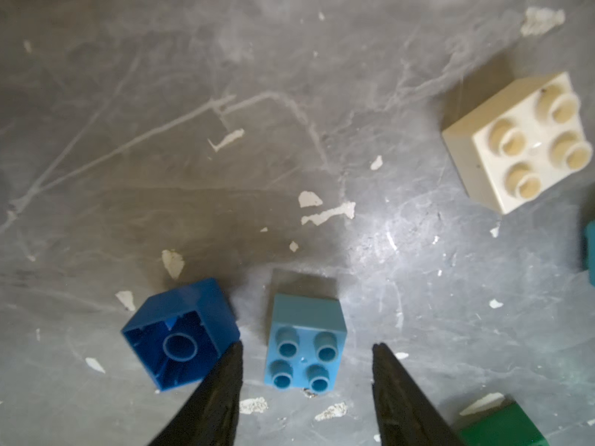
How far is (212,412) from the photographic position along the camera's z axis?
0.07 metres

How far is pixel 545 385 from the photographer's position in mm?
143

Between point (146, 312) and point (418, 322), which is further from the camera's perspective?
point (418, 322)

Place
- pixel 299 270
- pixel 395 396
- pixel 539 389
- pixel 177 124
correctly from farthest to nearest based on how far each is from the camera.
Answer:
pixel 539 389 > pixel 299 270 > pixel 177 124 > pixel 395 396

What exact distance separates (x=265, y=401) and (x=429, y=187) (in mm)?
134

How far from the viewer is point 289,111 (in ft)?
0.30

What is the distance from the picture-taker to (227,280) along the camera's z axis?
0.377 feet

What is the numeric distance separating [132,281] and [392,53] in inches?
5.40

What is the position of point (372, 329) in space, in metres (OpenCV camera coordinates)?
(0.038, 0.050, 0.126)

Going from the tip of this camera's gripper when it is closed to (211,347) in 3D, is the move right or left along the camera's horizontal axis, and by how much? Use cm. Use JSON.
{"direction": "left", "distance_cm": 3.8}

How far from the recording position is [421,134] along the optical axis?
0.10 metres

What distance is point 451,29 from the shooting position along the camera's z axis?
0.276 ft

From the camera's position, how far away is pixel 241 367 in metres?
0.10

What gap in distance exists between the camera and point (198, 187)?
0.10 m

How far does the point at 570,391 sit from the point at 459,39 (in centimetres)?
19.5

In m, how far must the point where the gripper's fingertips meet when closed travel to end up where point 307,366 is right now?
0.01

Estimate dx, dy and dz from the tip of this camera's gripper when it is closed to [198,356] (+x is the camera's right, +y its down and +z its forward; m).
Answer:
(-0.044, 0.003, 0.009)

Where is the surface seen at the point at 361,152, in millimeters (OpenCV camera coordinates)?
(25, -26, 97)

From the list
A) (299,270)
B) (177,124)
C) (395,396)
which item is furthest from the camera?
(299,270)

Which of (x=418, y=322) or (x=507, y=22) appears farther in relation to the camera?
(x=418, y=322)

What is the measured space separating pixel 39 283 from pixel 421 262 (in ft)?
0.56

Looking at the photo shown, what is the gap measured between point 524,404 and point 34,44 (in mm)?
281

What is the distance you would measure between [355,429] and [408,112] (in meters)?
0.17

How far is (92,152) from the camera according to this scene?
3.76 inches

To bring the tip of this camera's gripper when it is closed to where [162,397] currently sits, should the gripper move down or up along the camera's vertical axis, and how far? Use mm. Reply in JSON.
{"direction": "down", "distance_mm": 39}

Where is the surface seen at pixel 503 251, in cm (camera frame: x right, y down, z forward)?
(9.6, 1.2, 11.3)

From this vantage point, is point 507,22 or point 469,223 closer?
point 507,22
